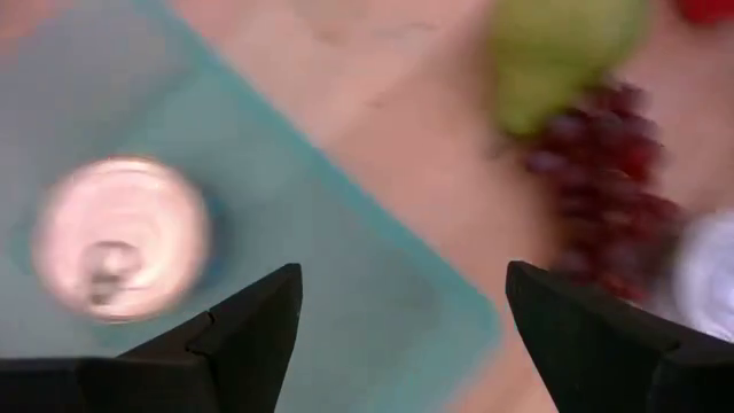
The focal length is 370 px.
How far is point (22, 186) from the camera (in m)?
0.228
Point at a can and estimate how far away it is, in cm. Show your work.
Pixel: (120, 240)
Edge pixels: (94, 316), (152, 160)
Size in pixels = √((152 − 94)² + (316 − 160)²) = 166 px
Physical size ≈ 8.2 cm
Distance = focal length × physical size / size in pixels = 370 × 8.2 / 166 = 18.3 cm
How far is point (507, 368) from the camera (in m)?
0.235
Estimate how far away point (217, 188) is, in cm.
23.4
